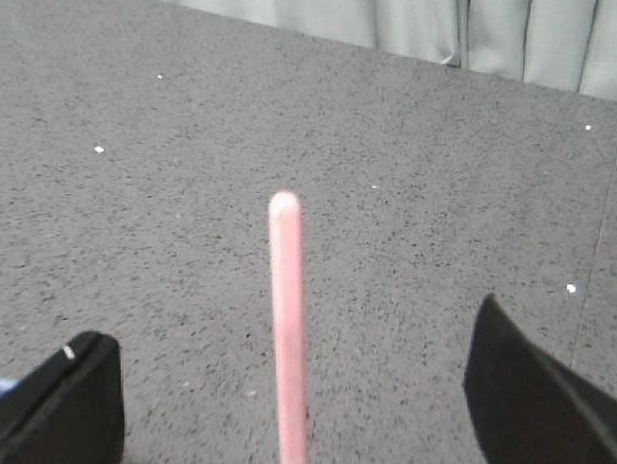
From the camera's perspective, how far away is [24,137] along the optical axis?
1.659ft

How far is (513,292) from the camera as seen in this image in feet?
1.281

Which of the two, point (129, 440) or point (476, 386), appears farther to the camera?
point (129, 440)

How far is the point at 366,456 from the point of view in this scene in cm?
31.4

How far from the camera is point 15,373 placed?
1.136ft

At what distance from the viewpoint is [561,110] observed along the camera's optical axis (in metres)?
0.531

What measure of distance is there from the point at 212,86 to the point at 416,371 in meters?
0.341

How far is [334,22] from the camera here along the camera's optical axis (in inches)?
24.23

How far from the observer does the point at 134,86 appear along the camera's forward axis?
0.564m

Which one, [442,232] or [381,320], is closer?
[381,320]

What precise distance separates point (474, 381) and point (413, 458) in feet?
0.720

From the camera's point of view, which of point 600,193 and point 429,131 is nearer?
point 600,193

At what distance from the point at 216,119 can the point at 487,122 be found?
0.234m

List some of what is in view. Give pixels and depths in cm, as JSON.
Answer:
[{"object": "chopstick", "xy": [287, 343], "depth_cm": 15.8}]

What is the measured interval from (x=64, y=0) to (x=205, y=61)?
236 millimetres

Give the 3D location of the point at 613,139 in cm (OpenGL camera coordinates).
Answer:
(24.7, 7.5, -50.1)

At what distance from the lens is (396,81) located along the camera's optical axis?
22.37 inches

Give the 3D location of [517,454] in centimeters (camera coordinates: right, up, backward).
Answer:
(3.2, -3.4, -9.7)
